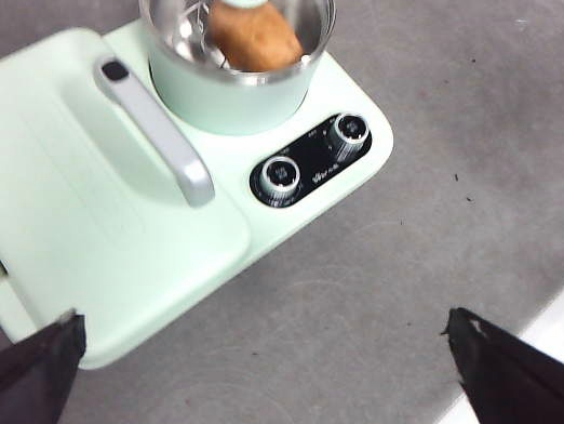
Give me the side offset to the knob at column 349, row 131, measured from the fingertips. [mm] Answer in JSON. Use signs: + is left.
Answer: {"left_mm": -74}
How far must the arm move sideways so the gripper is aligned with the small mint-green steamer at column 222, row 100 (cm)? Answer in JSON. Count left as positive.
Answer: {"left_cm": 4}
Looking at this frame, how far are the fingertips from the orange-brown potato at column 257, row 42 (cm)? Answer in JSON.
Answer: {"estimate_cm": 32}
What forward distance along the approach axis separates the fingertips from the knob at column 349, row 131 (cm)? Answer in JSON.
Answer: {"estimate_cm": 34}
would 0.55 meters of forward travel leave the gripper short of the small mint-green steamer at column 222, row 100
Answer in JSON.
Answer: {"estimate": false}
